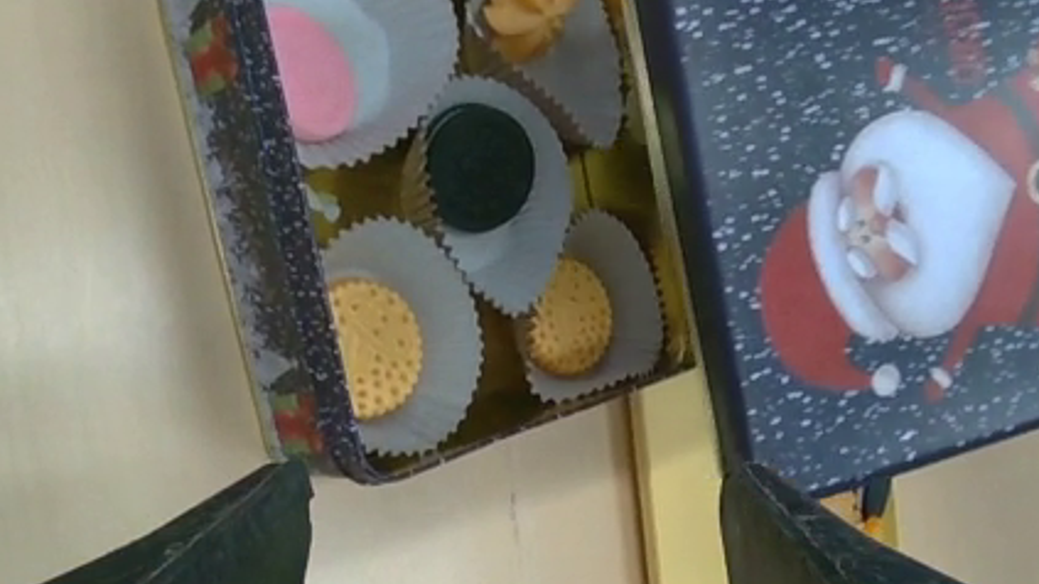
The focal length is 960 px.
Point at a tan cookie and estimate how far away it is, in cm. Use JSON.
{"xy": [379, 330], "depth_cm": 32.0}
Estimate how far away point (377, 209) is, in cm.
31.4
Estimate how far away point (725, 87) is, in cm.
25.6
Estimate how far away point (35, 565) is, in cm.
26.3
